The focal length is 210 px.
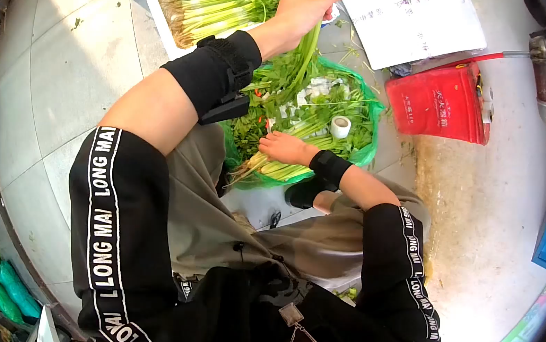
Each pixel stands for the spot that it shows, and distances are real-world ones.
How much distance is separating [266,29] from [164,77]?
0.400ft

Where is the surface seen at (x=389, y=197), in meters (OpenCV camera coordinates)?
(0.219, 0.052, 0.355)

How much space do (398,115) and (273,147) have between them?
788 mm

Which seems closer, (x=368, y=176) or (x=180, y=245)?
(x=180, y=245)

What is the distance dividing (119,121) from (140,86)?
36mm

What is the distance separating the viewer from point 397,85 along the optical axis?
34.19 inches

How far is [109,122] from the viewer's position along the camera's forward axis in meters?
0.134

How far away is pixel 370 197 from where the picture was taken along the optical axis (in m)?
0.372

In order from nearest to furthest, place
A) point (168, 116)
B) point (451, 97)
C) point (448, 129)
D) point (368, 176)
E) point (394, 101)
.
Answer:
point (168, 116) < point (368, 176) < point (451, 97) < point (448, 129) < point (394, 101)

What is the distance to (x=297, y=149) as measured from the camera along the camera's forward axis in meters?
0.532

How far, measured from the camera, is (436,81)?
0.640 m

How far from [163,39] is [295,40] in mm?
452

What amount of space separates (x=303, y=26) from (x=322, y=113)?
0.489 meters

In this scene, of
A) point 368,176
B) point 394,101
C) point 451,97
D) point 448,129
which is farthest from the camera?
point 394,101

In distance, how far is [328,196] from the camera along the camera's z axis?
2.185 ft

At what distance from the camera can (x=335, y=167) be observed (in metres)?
0.447

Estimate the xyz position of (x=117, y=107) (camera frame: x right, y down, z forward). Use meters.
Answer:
(-0.131, -0.052, 0.138)

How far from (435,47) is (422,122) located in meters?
0.377

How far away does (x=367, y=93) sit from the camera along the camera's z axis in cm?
71.6

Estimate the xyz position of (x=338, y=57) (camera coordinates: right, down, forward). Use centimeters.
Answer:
(30.1, -50.2, 82.1)

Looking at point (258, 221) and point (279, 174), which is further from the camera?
point (258, 221)

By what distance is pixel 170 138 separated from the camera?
17.9cm
